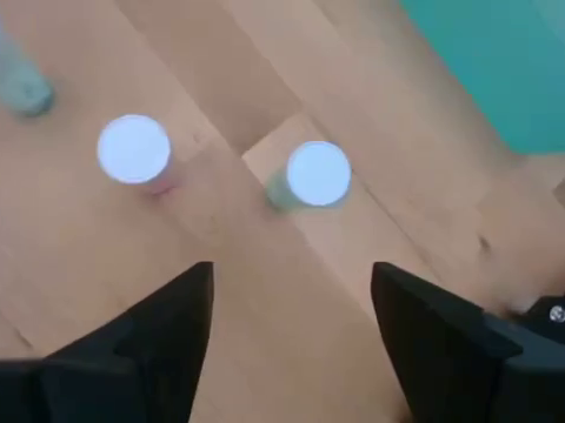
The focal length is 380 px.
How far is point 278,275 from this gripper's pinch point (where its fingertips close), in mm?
92

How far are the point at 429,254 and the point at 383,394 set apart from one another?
0.080m

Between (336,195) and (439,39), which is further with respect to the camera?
(439,39)

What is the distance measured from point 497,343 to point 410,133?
6.89 inches

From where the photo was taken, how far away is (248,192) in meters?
0.201

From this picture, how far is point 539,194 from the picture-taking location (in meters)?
0.234

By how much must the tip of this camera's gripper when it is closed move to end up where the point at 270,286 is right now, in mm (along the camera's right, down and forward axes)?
(-12, 20, 89)

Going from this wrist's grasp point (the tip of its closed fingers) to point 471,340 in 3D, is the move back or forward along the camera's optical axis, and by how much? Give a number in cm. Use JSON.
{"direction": "back", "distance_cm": 4.2}

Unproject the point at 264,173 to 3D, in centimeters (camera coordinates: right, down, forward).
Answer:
(-1.0, -2.0, 20.3)

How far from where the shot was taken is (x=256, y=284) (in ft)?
0.647

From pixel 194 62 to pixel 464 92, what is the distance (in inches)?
6.21

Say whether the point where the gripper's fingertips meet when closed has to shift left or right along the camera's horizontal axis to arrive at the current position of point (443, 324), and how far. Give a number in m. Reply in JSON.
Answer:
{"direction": "right", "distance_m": 0.027}

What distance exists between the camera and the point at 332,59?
0.216 meters

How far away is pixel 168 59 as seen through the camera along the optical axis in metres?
0.199

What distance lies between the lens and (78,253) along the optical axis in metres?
0.182

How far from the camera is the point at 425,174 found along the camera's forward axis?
0.724 ft

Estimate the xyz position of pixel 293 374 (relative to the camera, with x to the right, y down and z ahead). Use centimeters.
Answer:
(0.6, 8.4, 19.7)

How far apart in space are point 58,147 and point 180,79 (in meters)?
0.071

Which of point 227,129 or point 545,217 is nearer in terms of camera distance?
point 227,129

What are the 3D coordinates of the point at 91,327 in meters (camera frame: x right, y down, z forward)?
(-0.094, 0.057, 0.181)

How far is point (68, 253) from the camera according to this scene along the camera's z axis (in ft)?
0.596

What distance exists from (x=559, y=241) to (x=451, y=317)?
0.208 m

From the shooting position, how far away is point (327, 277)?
20.5 centimetres

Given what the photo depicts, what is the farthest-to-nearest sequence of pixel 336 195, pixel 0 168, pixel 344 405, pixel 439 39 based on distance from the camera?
pixel 439 39 > pixel 344 405 > pixel 0 168 > pixel 336 195

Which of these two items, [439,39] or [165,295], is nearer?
[165,295]

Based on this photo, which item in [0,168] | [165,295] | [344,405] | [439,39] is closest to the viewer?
[165,295]
